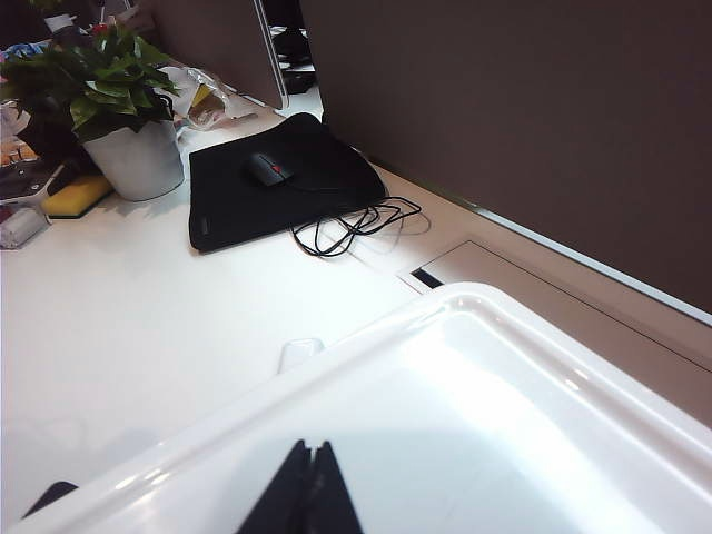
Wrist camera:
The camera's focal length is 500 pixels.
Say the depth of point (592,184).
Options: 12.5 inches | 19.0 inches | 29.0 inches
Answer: 19.0 inches
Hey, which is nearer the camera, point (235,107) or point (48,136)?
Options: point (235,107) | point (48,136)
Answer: point (48,136)
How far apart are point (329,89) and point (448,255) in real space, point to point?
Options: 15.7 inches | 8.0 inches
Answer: 15.7 inches
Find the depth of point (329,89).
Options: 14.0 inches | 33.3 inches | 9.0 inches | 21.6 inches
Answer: 33.3 inches
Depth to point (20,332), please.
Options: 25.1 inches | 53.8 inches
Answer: 25.1 inches
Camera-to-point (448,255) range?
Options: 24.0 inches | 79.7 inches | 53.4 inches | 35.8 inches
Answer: 24.0 inches
